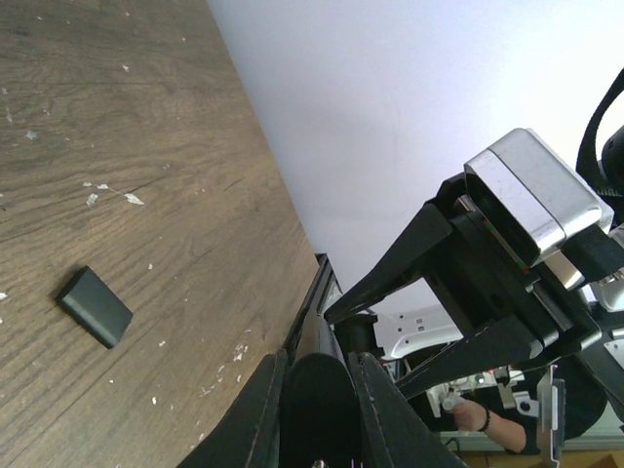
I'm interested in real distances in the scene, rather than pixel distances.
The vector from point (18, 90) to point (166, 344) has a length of 26cm.
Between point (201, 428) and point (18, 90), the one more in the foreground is point (18, 90).
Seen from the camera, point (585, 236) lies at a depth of 12cm.
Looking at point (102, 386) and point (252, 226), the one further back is point (252, 226).
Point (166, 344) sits 38cm from the camera.
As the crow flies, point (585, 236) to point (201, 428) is 39cm.
